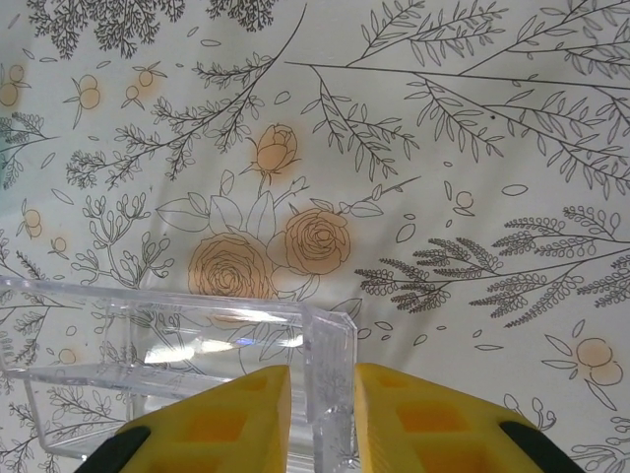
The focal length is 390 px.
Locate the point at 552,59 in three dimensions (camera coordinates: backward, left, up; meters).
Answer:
(-0.126, -0.078, 0.058)

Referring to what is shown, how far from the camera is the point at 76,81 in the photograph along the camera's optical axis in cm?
17.3

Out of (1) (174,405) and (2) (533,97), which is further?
(2) (533,97)

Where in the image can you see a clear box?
[177, 366]

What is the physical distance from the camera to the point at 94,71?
170mm

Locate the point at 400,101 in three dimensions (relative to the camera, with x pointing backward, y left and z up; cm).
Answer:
(-13.9, -3.0, 4.9)

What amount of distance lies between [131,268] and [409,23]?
0.502 feet

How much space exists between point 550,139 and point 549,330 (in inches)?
2.58

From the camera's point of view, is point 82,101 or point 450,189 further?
point 82,101

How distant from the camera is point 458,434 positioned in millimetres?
60

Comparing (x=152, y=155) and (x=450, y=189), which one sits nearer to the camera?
(x=450, y=189)

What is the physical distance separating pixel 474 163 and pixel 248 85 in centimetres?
9.2

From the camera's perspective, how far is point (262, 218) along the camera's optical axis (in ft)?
0.511

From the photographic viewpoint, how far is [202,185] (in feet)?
0.529

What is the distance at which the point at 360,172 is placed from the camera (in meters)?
0.145

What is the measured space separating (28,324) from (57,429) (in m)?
0.055

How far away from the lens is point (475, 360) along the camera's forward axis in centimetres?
14.0

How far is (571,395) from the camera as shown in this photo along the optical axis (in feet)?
0.435
